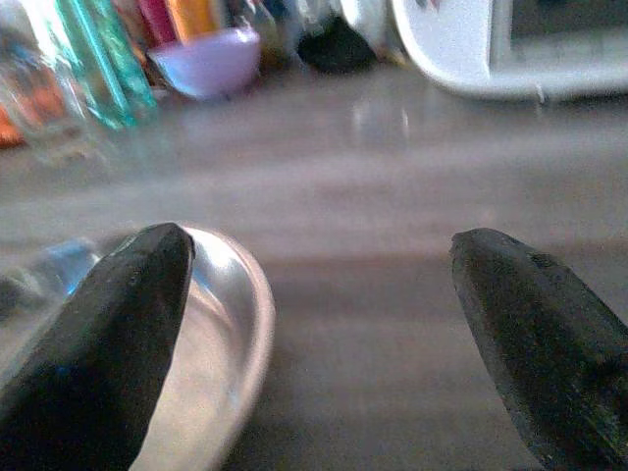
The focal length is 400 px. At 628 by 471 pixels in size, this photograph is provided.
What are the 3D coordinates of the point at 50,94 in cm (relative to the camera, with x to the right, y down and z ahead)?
(-25.8, -12.9, 38.2)

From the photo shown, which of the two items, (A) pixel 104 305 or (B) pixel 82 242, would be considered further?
(B) pixel 82 242

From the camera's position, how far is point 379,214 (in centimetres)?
21.1

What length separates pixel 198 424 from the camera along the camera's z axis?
0.12 m

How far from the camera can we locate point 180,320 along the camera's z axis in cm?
8.5

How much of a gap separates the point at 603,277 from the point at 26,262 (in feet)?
0.93

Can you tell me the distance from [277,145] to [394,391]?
24.8cm

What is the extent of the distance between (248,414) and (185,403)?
0.02 meters

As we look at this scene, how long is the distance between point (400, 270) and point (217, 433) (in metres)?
0.10

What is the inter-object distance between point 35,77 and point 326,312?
1.273ft

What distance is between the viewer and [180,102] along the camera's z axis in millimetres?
547

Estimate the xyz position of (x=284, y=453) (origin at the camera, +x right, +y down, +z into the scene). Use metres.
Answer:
(-0.009, 0.063, 0.109)

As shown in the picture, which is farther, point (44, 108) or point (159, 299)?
point (44, 108)

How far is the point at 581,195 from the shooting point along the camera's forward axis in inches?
7.60

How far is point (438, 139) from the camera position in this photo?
0.28 metres

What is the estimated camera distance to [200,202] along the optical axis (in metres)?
0.26

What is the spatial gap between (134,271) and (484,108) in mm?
321

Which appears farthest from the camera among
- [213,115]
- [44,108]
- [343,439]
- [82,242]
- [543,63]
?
[213,115]

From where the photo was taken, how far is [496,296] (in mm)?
78

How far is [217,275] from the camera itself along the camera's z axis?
18.0 cm

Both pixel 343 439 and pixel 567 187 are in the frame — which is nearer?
pixel 343 439

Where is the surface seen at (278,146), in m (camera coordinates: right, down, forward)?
(-0.031, -0.068, 0.328)

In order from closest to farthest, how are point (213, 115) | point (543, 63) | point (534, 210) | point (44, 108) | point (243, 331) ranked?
point (243, 331), point (534, 210), point (543, 63), point (44, 108), point (213, 115)
